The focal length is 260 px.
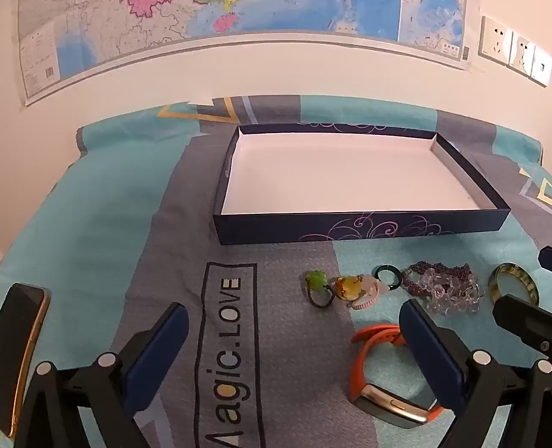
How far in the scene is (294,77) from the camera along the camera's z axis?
0.38m

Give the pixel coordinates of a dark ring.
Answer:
[387, 275]

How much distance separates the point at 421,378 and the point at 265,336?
0.10m

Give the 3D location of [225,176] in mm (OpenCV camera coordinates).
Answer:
(-49, -46, 247)

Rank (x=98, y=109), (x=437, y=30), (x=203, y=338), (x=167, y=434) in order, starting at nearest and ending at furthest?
(x=167, y=434) < (x=203, y=338) < (x=437, y=30) < (x=98, y=109)

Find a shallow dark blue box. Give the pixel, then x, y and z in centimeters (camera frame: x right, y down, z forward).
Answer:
(359, 228), at (6.7, 0.3, 20.4)

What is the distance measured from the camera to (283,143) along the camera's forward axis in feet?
1.11

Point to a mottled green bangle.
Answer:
(513, 285)

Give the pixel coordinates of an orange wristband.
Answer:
(376, 377)

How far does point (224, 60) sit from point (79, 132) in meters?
0.32

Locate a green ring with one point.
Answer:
[315,281]

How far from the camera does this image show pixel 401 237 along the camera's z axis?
214 mm

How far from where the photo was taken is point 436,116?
384mm

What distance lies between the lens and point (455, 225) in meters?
0.20

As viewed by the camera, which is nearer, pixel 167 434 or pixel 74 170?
pixel 167 434

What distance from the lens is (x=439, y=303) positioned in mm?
157

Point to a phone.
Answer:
(11, 360)

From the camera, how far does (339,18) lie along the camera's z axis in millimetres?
304

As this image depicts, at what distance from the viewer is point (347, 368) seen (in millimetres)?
137

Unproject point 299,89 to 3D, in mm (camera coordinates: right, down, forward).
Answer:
(36, -221, 390)

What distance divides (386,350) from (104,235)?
26.8 cm

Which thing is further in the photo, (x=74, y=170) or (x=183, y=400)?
(x=74, y=170)

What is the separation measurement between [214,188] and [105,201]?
0.472 feet
